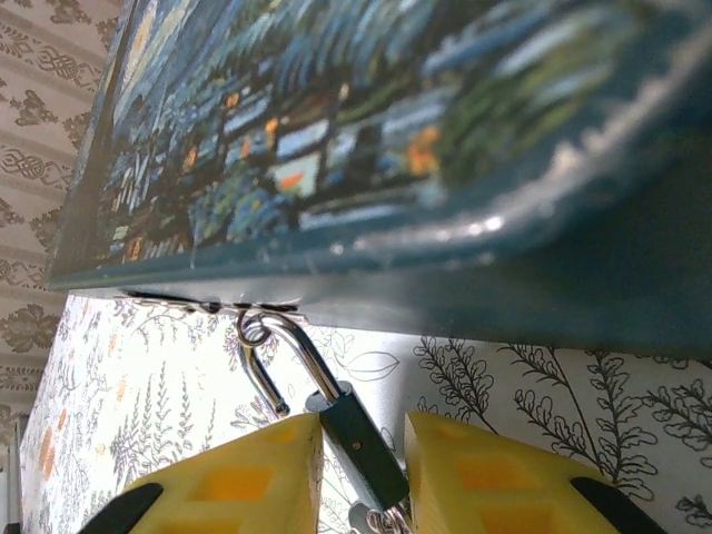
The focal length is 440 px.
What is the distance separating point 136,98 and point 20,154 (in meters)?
0.622

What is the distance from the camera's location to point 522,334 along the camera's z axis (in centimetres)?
7.6

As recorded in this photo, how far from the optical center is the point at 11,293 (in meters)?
0.573

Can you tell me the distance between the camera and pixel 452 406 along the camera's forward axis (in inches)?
4.05

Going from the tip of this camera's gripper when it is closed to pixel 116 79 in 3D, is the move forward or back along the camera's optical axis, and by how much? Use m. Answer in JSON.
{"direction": "forward", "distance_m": 0.029}

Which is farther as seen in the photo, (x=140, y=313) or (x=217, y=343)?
(x=140, y=313)

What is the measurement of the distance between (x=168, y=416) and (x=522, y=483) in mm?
203

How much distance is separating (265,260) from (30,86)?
2.307 ft

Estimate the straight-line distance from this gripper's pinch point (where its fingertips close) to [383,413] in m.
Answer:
0.025

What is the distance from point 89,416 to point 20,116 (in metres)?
0.442

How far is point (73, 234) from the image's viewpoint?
110 mm

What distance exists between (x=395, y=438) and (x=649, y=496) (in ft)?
0.187

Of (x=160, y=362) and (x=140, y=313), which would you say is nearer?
(x=160, y=362)

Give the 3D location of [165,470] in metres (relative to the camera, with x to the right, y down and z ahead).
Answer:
(-0.031, 0.032, 0.069)

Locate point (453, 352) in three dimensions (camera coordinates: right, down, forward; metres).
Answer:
(0.023, 0.021, 0.106)

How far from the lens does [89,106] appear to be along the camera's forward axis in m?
0.597

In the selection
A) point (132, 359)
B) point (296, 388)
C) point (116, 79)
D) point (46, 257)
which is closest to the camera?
point (116, 79)

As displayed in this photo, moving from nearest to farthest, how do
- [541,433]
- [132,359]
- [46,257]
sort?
[541,433], [132,359], [46,257]

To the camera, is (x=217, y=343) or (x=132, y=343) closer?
(x=217, y=343)

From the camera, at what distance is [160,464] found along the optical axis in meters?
0.215

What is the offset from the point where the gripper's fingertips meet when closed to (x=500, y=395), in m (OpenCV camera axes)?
(0.030, -0.007, 0.002)

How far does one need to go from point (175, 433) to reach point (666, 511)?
0.203 m

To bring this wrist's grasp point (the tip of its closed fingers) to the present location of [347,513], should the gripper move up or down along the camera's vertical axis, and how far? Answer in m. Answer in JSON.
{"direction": "down", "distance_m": 0.032}

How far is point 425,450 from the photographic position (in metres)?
0.073

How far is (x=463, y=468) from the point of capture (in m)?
0.071

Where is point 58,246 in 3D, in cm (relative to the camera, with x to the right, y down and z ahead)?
(-8.7, -0.6, 12.4)

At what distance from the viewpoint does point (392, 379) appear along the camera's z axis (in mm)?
118
